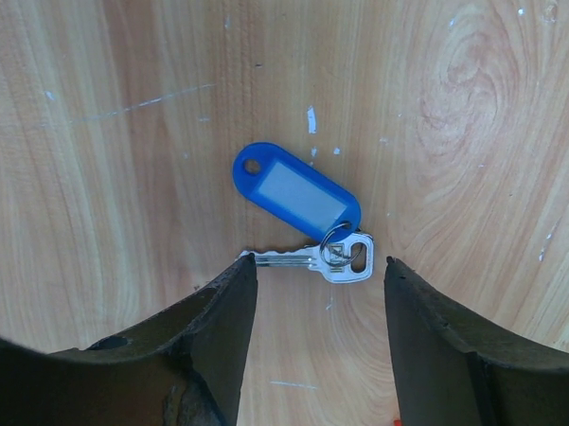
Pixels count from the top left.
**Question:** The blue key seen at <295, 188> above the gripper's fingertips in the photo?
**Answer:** Yes.

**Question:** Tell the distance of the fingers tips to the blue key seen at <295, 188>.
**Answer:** About 3.0 cm.

